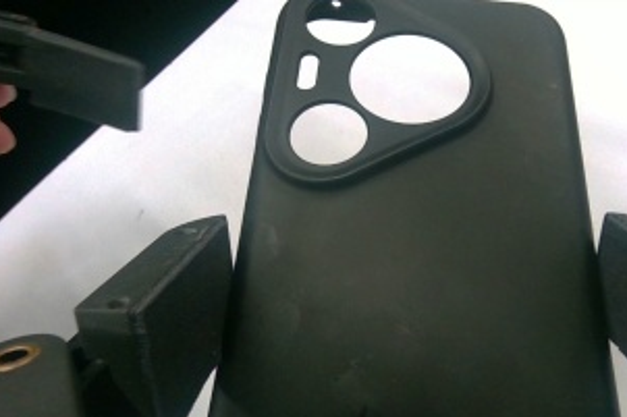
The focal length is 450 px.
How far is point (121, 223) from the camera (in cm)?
31.1
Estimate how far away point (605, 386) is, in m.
0.077
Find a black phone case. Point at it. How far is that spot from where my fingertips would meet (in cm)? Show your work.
Where the fingertips would meet: pixel (417, 275), depth ~ 11.2 cm
Black phone case: pixel (416, 380), depth ~ 7.7 cm
Forward = object depth - fingertip depth = 7.7 - 11.2 = -3.5 cm
Right of the fingertips ~ -0.3 cm
Down from the fingertips ~ 1.6 cm
Distance = sqrt(forward**2 + right**2 + down**2) = sqrt((-3.5)**2 + (-0.3)**2 + 1.6**2) = 3.9 cm
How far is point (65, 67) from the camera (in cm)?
14.8
